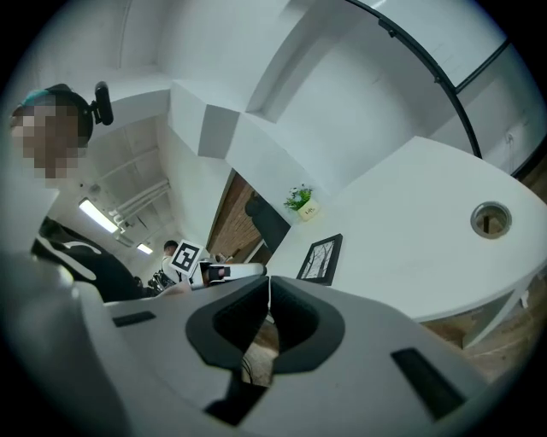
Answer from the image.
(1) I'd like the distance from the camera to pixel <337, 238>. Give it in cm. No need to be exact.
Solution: 33
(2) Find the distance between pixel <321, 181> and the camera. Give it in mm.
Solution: 698
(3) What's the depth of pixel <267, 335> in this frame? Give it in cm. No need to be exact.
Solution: 104
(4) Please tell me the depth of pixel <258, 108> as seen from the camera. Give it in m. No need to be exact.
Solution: 0.71
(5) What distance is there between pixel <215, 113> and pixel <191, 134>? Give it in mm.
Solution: 288
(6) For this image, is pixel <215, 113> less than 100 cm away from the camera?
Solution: yes
